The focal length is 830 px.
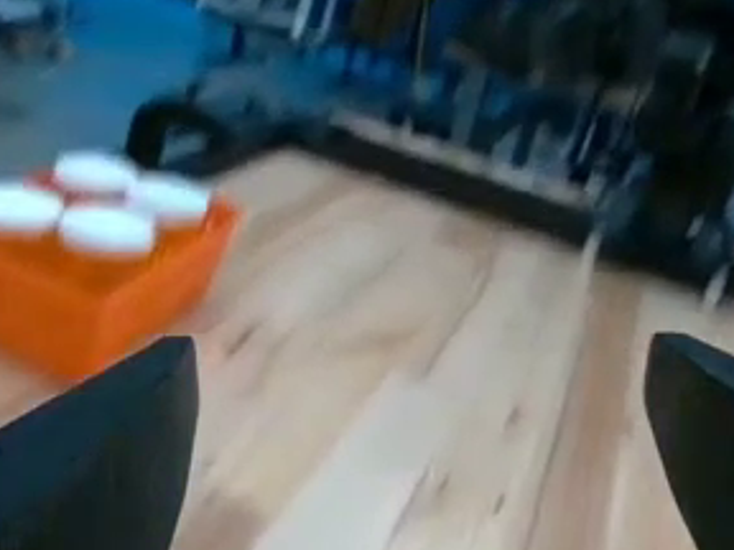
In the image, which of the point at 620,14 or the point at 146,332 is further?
the point at 620,14

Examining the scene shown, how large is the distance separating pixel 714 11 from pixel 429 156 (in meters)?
0.296

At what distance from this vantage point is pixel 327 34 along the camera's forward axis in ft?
12.739

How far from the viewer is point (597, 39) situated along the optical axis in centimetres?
56.2

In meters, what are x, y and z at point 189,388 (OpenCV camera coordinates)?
(-0.022, 0.014, 0.104)

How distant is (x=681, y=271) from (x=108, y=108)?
308.9cm

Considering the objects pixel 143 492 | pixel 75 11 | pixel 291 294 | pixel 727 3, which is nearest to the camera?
pixel 143 492

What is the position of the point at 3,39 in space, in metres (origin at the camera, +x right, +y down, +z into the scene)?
(-1.652, -1.073, 3.663)

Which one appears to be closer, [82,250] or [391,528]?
[391,528]

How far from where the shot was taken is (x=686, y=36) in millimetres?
621

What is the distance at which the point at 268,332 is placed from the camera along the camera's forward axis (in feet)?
1.580

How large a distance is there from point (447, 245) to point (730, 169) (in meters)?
0.240

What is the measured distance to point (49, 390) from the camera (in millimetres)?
385

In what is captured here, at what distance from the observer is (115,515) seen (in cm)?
8.1

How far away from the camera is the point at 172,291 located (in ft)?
1.458

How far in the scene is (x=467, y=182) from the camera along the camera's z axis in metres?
0.783

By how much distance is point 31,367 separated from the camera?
0.396m

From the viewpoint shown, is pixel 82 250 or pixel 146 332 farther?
pixel 146 332

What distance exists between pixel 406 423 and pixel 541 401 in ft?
0.313

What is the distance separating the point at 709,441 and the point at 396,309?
458mm

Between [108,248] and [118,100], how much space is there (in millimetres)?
3380

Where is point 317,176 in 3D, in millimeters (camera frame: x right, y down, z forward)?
(-46, -90, 750)

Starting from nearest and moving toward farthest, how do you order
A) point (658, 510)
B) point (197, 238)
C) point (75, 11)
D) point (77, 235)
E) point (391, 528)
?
point (391, 528), point (77, 235), point (658, 510), point (197, 238), point (75, 11)
